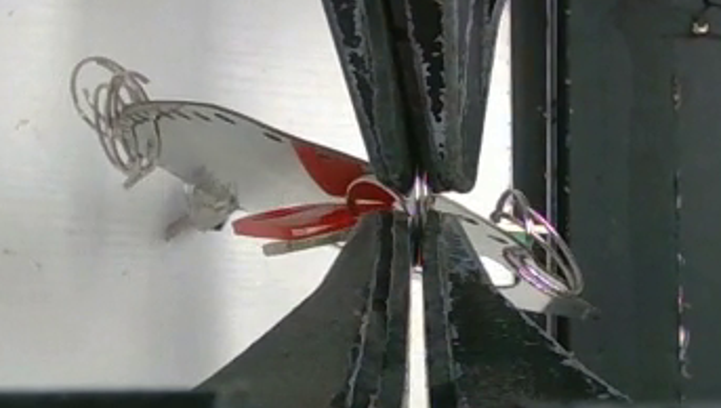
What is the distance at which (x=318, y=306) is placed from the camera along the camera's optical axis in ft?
0.340

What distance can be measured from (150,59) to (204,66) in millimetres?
23

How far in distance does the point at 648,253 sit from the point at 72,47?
0.930ft

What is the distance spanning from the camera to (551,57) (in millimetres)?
443

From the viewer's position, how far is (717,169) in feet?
1.512

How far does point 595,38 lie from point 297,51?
15.2 centimetres

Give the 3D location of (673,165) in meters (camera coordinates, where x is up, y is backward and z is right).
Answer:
(0.020, -0.455, 0.160)

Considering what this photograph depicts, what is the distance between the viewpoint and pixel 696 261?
0.454 m

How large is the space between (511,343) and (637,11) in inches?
15.75

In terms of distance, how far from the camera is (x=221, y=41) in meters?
0.396

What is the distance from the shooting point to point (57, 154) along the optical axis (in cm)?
37.6

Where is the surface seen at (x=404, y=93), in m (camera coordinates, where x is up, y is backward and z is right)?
(0.015, -0.123, 0.006)

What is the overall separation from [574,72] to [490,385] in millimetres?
382

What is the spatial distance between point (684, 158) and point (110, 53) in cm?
28.1

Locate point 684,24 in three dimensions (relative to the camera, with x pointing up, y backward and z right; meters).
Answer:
(0.094, -0.460, 0.169)

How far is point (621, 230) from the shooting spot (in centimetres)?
44.4

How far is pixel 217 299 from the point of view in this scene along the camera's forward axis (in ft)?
1.281

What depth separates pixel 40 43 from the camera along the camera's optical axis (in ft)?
1.236
